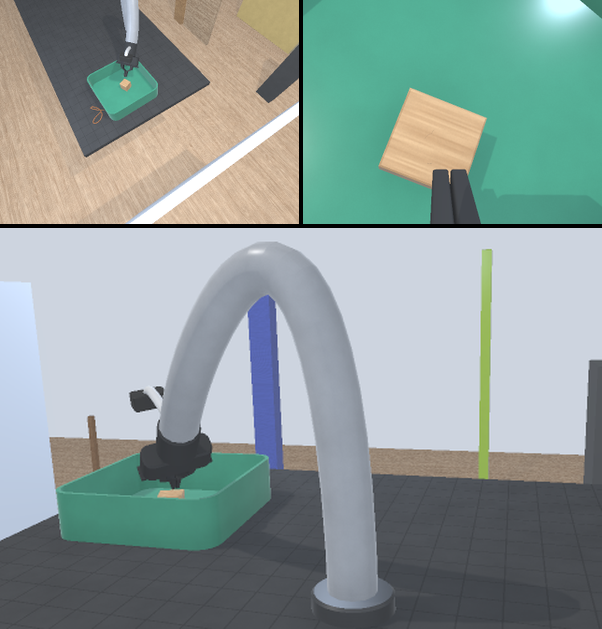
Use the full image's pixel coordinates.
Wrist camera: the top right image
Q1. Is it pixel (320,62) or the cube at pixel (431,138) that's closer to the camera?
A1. The cube at pixel (431,138) is in front.

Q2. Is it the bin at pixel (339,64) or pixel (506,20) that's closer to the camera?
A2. The bin at pixel (339,64) is in front.

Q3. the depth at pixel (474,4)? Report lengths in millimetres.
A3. The depth is 206 millimetres.

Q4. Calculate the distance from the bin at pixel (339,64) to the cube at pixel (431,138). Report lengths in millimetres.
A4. Somewhere around 78 millimetres.

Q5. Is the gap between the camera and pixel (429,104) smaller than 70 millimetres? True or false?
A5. False

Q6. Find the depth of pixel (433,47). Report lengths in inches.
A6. Roughly 7.6 inches from the viewpoint.

